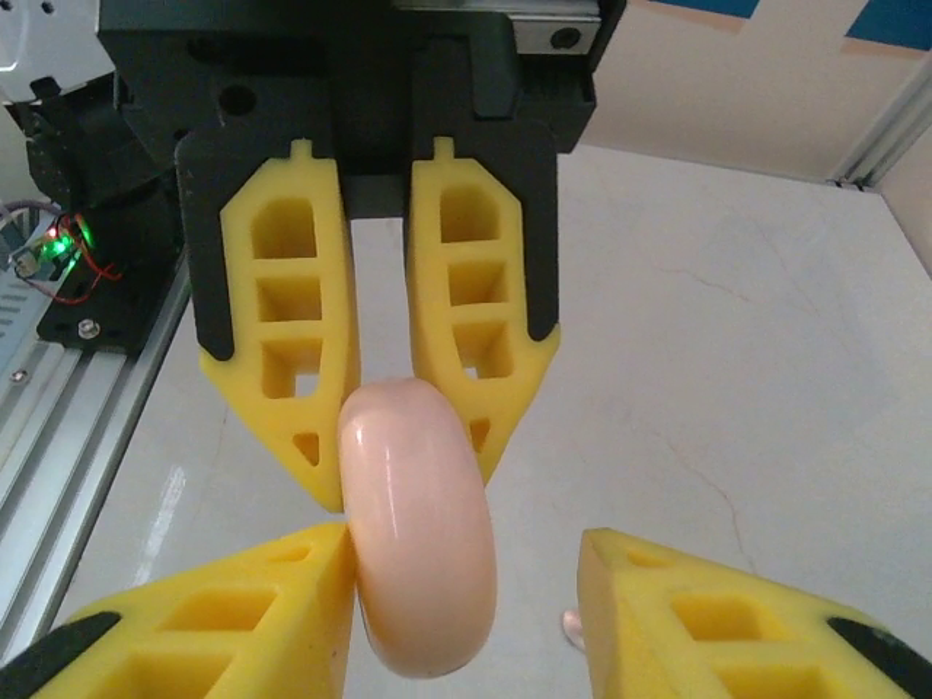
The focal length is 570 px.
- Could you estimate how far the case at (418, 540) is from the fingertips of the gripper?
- 1.8 cm
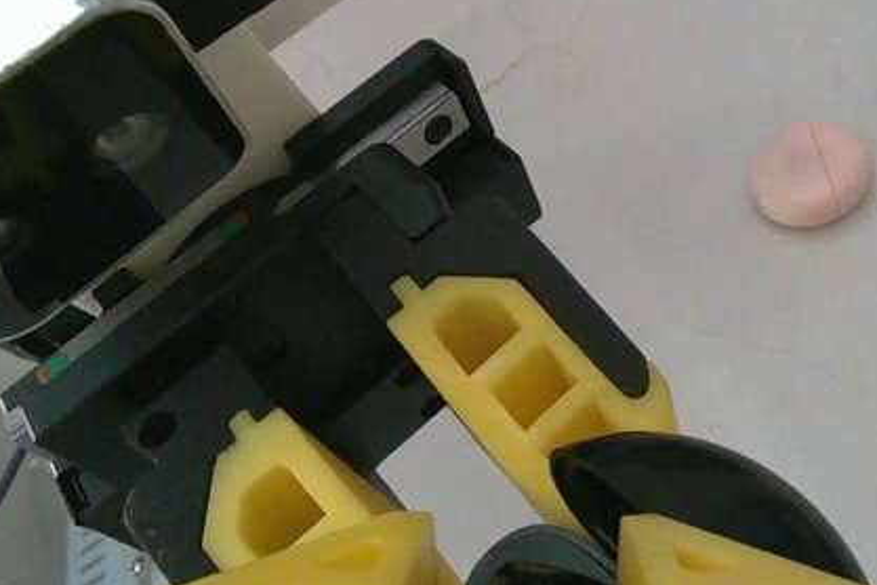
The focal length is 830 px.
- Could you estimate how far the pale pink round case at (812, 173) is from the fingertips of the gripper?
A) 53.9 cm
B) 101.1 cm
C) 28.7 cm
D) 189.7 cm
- C
